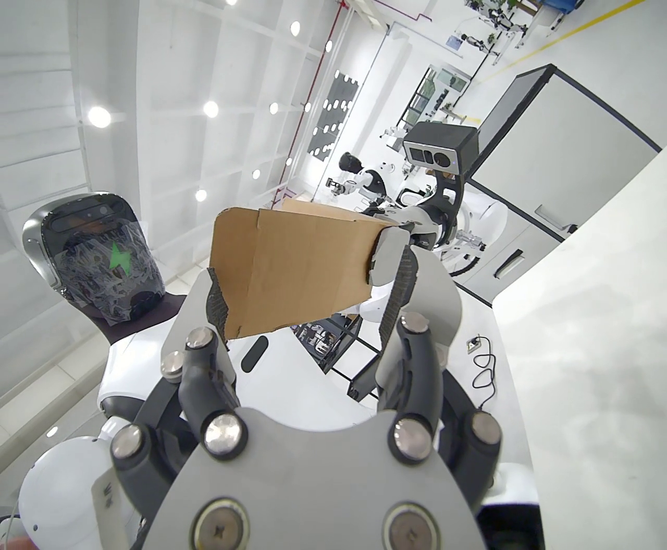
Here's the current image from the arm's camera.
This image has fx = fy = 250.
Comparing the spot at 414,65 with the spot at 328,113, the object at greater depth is the spot at 328,113.
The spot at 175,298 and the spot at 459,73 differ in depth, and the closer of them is the spot at 175,298.
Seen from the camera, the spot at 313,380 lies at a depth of 0.45 meters.
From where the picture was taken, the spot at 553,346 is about 0.45 meters away.
